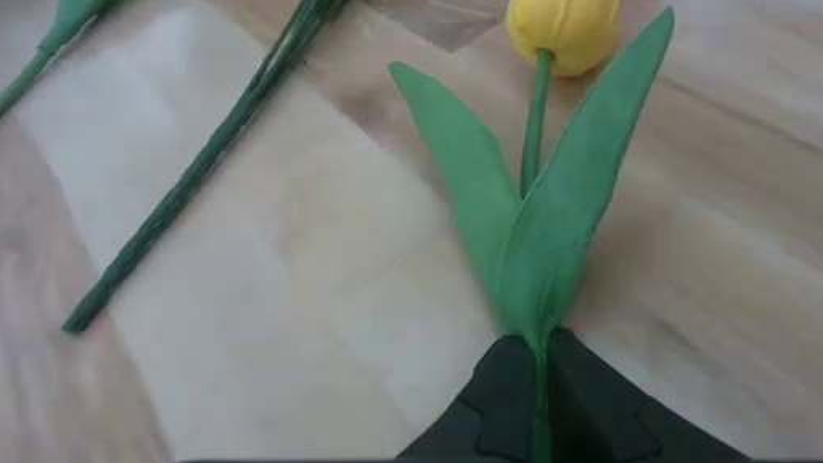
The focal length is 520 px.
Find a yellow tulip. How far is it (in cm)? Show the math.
Position in the image: (565, 2)
Edge pixels: (507, 23), (616, 23)
Span in pixels = 616 - 507 = 109 px
True span: about 2.8 cm
Distance = focal length * true span / span in pixels = 520 * 2.8 / 109 = 13.4 cm
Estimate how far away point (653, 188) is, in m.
0.117
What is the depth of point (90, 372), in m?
0.117
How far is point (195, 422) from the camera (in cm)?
10.6
